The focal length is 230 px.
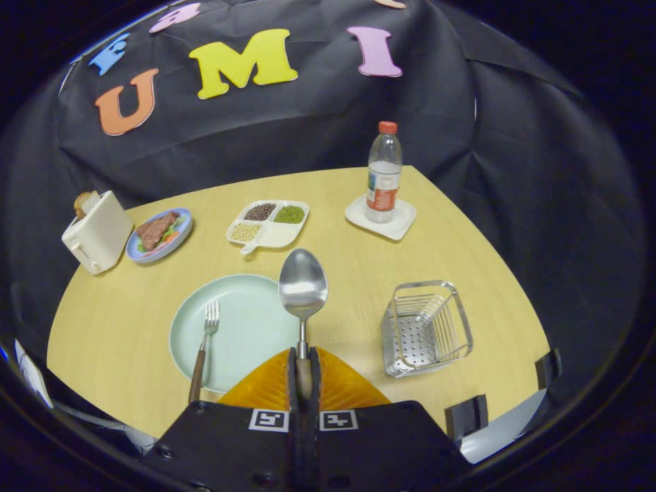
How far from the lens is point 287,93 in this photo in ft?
1.923

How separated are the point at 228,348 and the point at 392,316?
0.712ft

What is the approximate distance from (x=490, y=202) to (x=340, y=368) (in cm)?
98.3

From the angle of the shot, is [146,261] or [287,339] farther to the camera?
[146,261]

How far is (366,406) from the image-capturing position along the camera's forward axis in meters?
0.070

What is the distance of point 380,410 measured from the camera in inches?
2.37

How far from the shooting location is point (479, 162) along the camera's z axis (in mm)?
723

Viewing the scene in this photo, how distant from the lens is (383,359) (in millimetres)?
242

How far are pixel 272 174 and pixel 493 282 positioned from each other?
79.5 cm

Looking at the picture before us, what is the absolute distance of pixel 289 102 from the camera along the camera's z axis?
61.3 centimetres

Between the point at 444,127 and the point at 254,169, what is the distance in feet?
2.557

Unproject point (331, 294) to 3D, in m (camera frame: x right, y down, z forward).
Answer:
(0.006, 0.082, 0.328)

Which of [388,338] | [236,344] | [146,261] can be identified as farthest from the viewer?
[146,261]

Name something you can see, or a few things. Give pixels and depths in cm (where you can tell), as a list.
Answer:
- bottle [383,174]: 37.5 cm
- fork [205,349]: 24.0 cm
- cream toaster [97,232]
- white square coaster [400,223]: 44.8 cm
- plate [249,310]: 30.2 cm
- wire cutlery holder [425,328]

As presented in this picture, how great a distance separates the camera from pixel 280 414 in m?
0.058

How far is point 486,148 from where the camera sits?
2.158 feet

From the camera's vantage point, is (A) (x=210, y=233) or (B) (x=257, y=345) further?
(A) (x=210, y=233)

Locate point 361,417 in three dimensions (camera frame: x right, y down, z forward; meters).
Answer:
(0.014, 0.070, 0.057)
